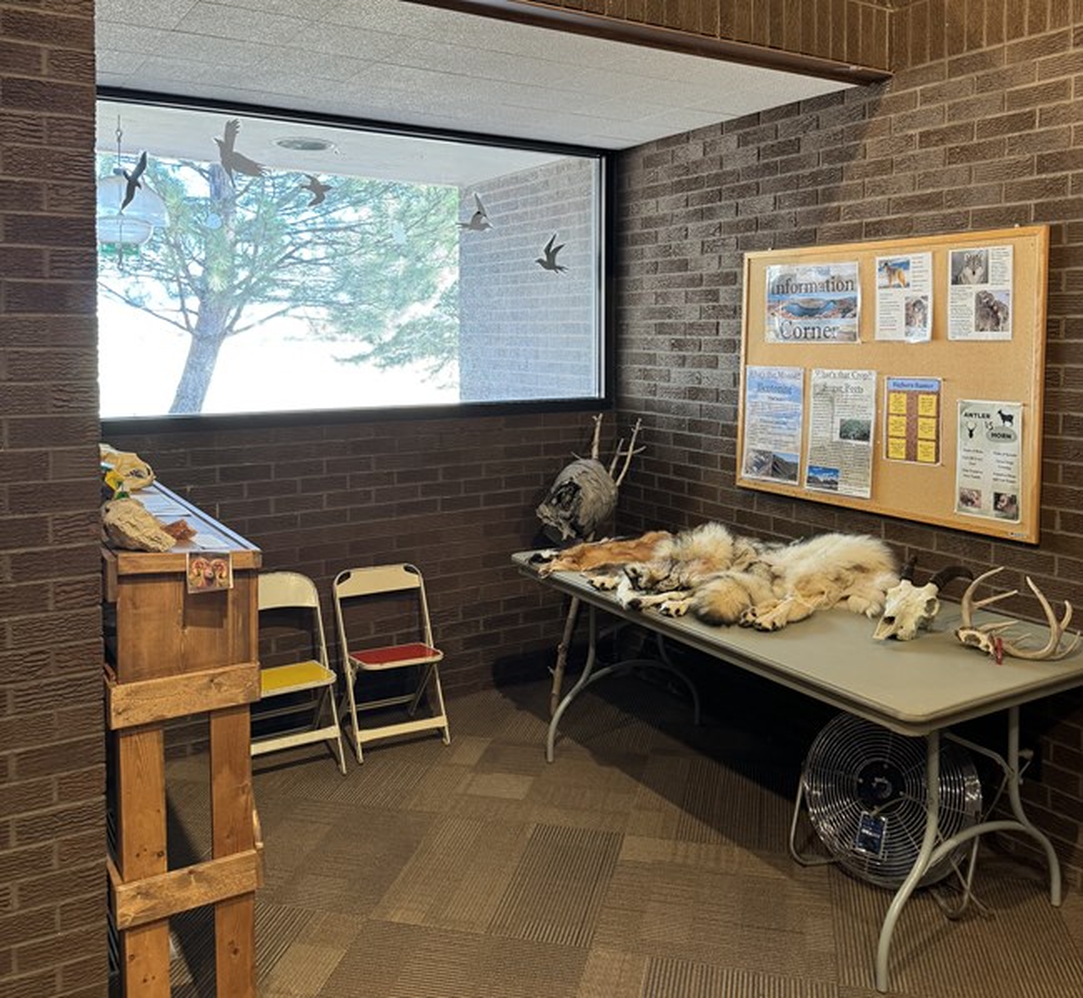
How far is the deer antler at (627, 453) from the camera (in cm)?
527.7
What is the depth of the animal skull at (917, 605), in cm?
329.9
